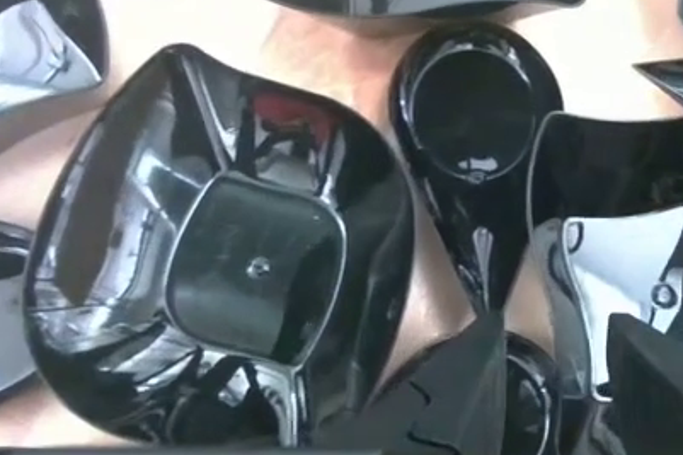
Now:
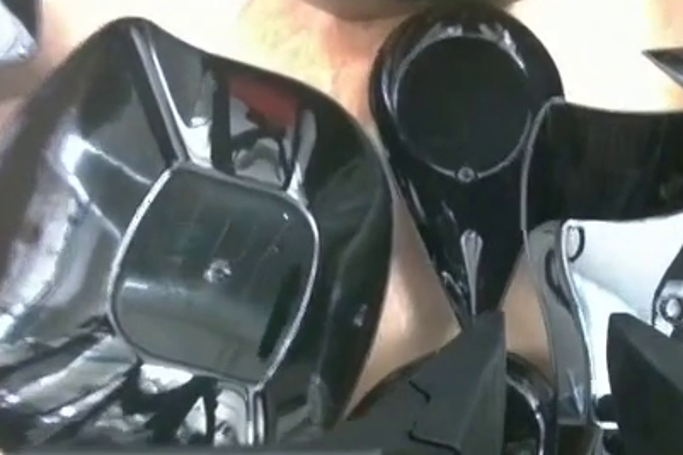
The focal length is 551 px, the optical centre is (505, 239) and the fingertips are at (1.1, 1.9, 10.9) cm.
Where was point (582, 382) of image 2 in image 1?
[583, 367]
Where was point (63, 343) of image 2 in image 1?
[146, 328]
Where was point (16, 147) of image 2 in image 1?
[94, 157]
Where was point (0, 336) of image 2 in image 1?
[100, 323]
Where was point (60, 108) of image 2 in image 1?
[127, 125]
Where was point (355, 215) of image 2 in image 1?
[381, 215]
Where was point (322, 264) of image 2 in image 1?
[354, 261]
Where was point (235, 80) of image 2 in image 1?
[269, 97]
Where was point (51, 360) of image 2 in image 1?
[139, 341]
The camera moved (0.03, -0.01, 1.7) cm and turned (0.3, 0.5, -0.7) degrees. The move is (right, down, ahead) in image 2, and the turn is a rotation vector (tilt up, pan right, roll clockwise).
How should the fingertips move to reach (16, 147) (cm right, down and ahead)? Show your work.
In image 1: (94, 157)
Lens distortion: small
Without the rotation = (94, 157) rotated by (-0.3, -0.5, 0.7) degrees = (88, 154)
Shift in x = 88 − 16 = 72 px
Pixels from centre = 88 − 505 = -417 px
Depth = (focal length × move right − pixels from centre × move ahead) / shift = (551 × 0.03 − (-417) × 1.7) / 72 = (16.53 − (-708.9)) / 72 = 725.43 / 72 = 10.1 cm
Right of the camera = (x − centre x) × depth / focal length = (16 − 505) × 10.1 / 551 = -9.0 cm
Down from the camera = (y − centre y) × depth / focal length = (147 − 239) × 10.1 / 551 = -1.7 cm
Offset = (right, down, depth) − fingertips = (-9.0, -1.7, 10.1) − (1.1, 1.9, 10.9) = (-10.1, -3.6, -0.8) cm
If I closed now, would that point be between the fingertips? no
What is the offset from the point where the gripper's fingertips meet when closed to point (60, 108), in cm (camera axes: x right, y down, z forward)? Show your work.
In image 1: (127, 125)
Lens distortion: small
Without the rotation = (127, 125) rotated by (-0.3, -0.5, 0.7) degrees = (122, 123)
Shift in x = 122 − 60 = 62 px
Pixels from centre = 122 − 505 = -383 px
Depth = (focal length × move right − pixels from centre × move ahead) / shift = (551 × 0.03 − (-383) × 1.7) / 62 = (16.53 − (-651.1)) / 62 = 667.63 / 62 = 10.8 cm
Right of the camera = (x − centre x) × depth / focal length = (60 − 505) × 10.8 / 551 = -8.7 cm
Down from the camera = (y − centre y) × depth / focal length = (108 − 239) × 10.8 / 551 = -2.6 cm
Offset = (right, down, depth) − fingertips = (-8.7, -2.6, 10.8) − (1.1, 1.9, 10.9) = (-9.8, -4.5, -0.1) cm
If I closed now, would that point be between the fingertips? no
